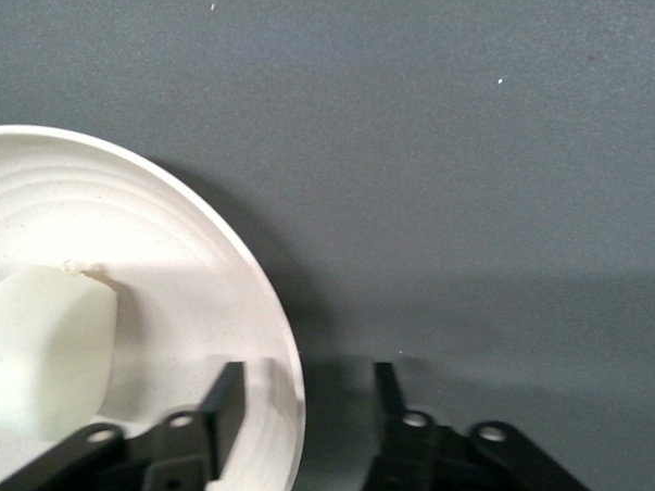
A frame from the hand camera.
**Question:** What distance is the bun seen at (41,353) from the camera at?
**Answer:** 5.3 inches

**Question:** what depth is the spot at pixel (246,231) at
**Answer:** 6.8 inches

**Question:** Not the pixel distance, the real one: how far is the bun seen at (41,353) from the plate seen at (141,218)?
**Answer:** 2.2 inches

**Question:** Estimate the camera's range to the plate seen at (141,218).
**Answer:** 6.4 inches

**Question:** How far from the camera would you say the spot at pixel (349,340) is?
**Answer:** 7.0 inches

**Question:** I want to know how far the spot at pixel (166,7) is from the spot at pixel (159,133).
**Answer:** 1.9 inches

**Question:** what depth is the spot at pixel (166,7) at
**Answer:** 6.3 inches

